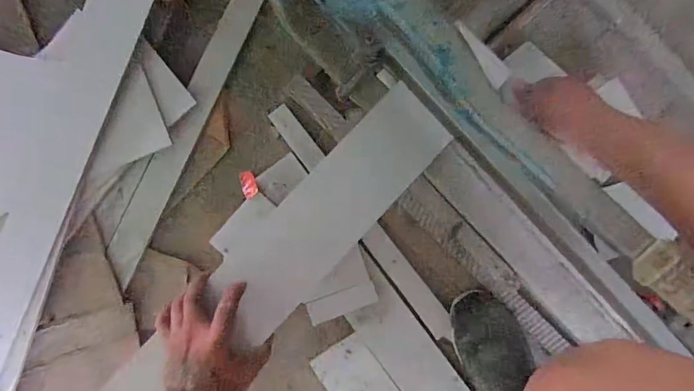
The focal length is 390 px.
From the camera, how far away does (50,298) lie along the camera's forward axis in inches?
22.08

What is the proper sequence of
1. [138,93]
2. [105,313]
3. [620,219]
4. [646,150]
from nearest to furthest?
[620,219] → [646,150] → [138,93] → [105,313]

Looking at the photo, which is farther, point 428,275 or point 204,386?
point 428,275

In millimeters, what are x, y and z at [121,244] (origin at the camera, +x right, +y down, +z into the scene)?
(-331, 72, 575)

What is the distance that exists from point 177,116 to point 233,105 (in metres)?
0.079

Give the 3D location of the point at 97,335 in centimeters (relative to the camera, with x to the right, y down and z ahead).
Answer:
(-36.9, 20.7, 58.2)

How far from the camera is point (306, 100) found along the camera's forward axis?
0.549 m

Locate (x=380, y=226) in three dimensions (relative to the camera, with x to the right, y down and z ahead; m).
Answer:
(0.048, 0.045, 0.566)

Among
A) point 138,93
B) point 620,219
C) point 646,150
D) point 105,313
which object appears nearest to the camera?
point 620,219

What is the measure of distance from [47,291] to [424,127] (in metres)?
0.582

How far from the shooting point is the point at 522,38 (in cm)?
54.5

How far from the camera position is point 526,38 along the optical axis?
544 millimetres

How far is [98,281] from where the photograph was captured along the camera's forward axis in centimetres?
57.2

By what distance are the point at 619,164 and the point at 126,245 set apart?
62.9cm

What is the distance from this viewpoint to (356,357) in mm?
580

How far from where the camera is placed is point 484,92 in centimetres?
33.4

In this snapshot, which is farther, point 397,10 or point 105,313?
point 105,313

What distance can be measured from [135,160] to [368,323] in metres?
0.408

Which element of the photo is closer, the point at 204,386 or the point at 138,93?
the point at 204,386

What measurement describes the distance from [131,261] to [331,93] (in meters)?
0.380

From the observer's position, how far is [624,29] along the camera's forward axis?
0.518m

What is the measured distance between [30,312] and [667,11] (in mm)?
1007

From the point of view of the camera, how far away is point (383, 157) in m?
0.550
